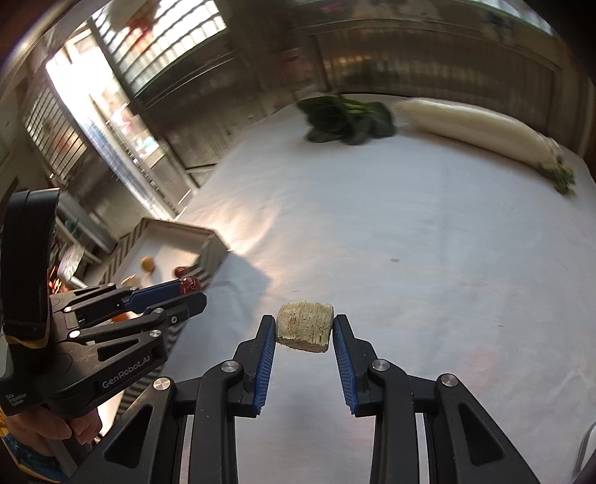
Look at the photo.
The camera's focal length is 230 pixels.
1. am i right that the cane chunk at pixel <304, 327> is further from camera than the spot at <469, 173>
no
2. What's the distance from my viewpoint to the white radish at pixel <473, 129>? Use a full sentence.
In camera coordinates, the white radish at pixel <473, 129> has a depth of 23 centimeters.
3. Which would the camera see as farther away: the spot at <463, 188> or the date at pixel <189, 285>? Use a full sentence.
As for the spot at <463, 188> and the date at pixel <189, 285>, the farther away is the spot at <463, 188>.
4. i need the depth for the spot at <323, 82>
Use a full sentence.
The distance between the lens and the spot at <323, 82> is 44 centimeters.
